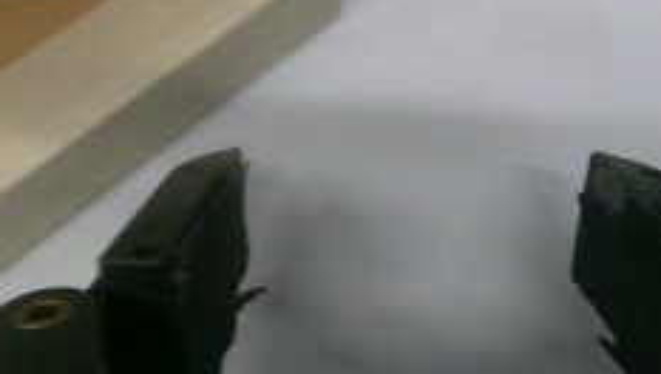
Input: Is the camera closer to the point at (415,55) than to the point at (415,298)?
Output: No
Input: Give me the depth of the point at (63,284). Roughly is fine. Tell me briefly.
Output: Around 5 in.
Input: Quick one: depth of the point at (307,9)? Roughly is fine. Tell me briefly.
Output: Looks like 5 in.
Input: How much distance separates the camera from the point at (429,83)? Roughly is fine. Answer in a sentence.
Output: The point at (429,83) sits about 5 in away.
